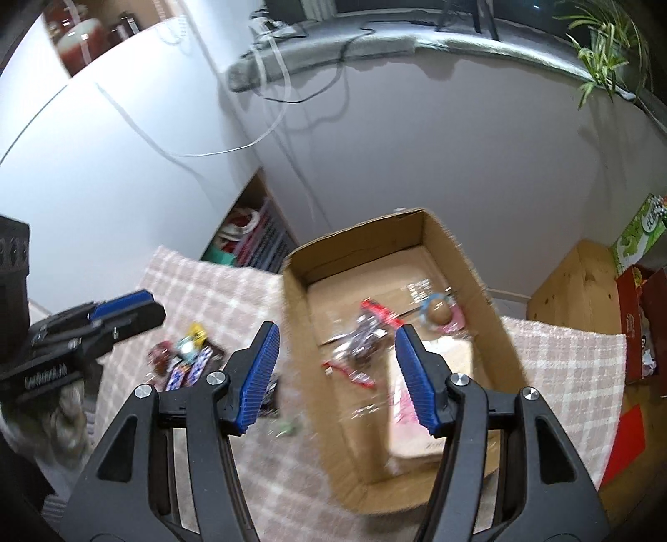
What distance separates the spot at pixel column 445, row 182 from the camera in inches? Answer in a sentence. I'd estimate 21.7 in.
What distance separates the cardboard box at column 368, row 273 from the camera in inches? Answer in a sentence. I'd estimate 11.8 in.
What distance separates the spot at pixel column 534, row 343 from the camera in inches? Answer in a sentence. I'd estimate 8.2 in.
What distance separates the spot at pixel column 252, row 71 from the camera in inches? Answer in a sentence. I'd estimate 16.8 in.
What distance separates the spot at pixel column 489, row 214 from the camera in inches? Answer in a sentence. I'd estimate 22.6 in.
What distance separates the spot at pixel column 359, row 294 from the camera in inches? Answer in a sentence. I'd estimate 11.3 in.
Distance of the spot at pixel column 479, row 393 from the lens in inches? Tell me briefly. Close to 2.5 in.
